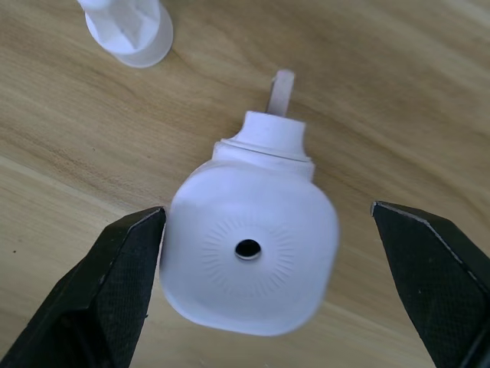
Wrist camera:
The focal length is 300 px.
The real-world length of the white mosquito repellent heater comes to approximately 79 mm.
The width across the white mosquito repellent heater works out to 48 mm.
The camera's distance to the white mosquito repellent heater comes out to 91 mm.
